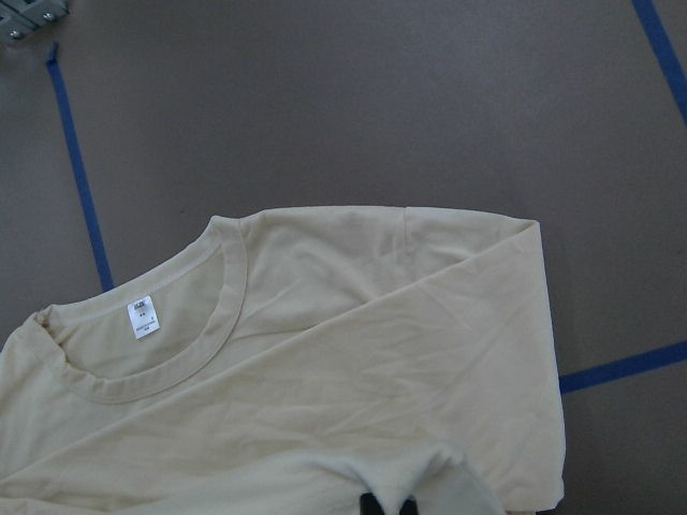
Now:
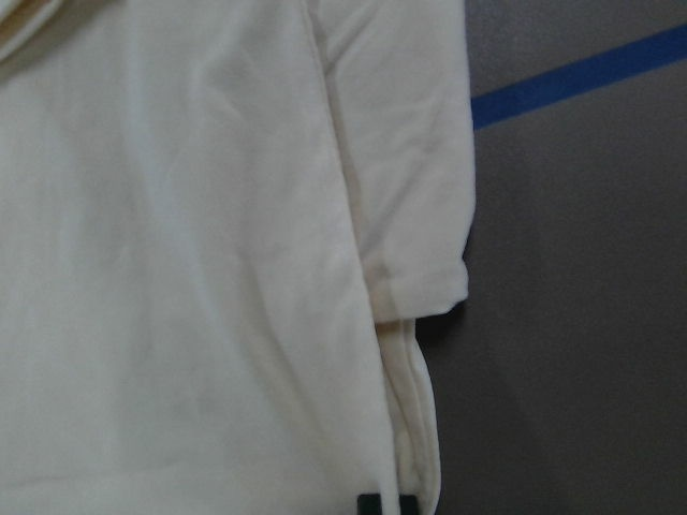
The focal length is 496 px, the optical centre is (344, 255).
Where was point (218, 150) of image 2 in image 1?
[415, 408]
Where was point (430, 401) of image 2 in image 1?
out of view
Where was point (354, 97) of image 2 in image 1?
[494, 382]
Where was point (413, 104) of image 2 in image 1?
[529, 388]
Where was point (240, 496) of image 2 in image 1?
out of view
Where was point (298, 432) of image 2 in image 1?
out of view
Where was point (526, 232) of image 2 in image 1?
[597, 461]
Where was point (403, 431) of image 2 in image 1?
out of view
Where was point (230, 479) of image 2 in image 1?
out of view
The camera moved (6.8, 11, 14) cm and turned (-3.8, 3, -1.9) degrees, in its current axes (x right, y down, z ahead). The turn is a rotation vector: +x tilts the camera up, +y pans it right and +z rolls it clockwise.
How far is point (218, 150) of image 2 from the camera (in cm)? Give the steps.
Match in image 1: (415, 408)
Lens distortion: small
Corrected for the turn = (415, 408) rotated by (3.8, -3, 1.9) degrees = (383, 374)
Parallax in y = 374 − 150 = 224 px
Pixels from centre = 374 − 255 = 119 px
Depth = (focal length × move down − pixels from centre × move ahead) ÷ parallax = (496 × 11 − 119 × 14) ÷ 224 = (5456 − 1666) ÷ 224 = 3790 ÷ 224 = 16.9 cm
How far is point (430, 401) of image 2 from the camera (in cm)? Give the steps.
Match in image 1: out of view, so can't triangulate
Estimated depth ≈ 15.4 cm
